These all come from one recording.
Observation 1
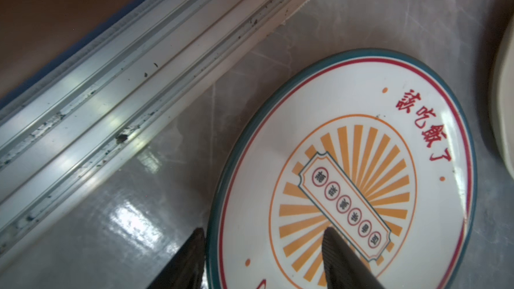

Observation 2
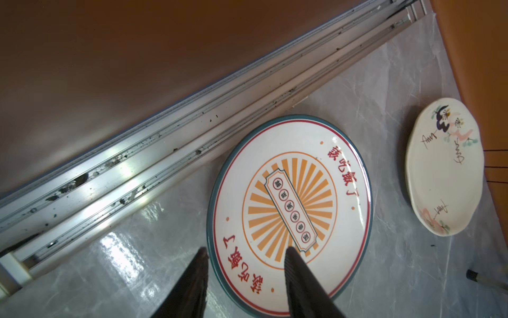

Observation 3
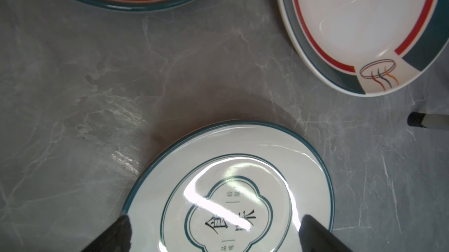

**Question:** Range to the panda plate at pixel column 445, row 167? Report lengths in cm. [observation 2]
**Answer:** 29.8 cm.

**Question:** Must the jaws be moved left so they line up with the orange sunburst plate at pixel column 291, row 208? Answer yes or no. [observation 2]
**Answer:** No.

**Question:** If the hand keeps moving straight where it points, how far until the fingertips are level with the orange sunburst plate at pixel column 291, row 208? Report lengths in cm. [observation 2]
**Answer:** 9.4 cm.

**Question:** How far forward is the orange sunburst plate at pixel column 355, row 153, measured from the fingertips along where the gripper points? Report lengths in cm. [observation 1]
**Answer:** 5.1 cm.

